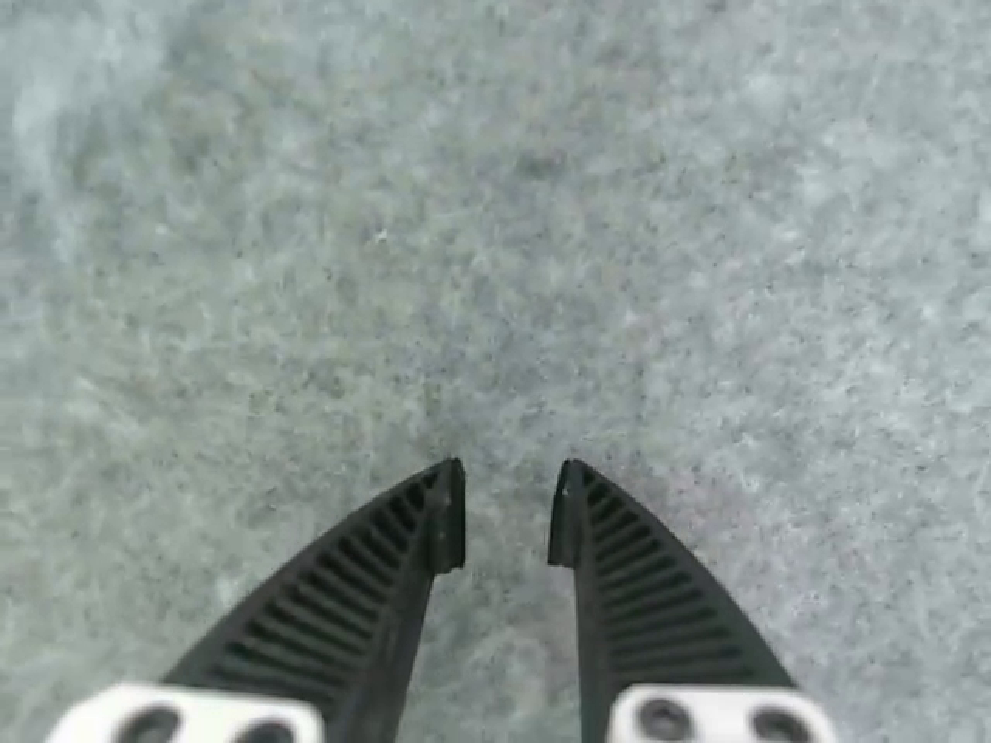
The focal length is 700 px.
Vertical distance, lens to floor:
0.137 meters
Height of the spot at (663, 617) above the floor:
0.048 meters
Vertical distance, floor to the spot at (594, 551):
0.034 meters
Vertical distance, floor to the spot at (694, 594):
0.045 meters
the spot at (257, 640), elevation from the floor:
0.047 meters
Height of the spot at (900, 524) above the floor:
0.000 meters
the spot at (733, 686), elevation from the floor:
0.060 meters
